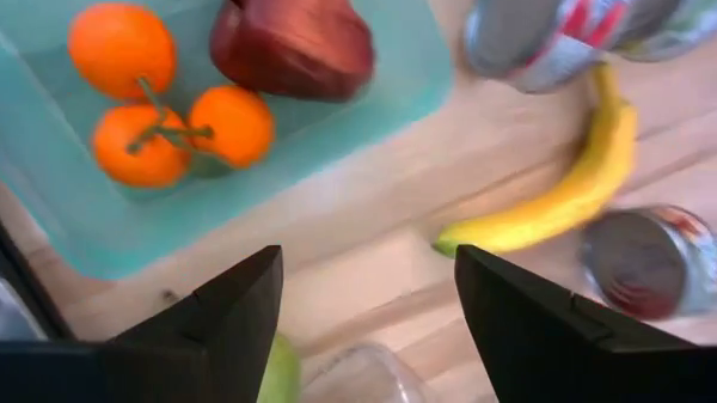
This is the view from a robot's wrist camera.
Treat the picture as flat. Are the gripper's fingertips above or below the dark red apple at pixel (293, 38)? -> Below.
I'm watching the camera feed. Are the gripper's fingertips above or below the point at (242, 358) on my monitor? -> Above.
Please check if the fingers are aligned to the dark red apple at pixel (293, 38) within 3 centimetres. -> No.
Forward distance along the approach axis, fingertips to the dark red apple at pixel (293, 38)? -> ~8.6 centimetres.
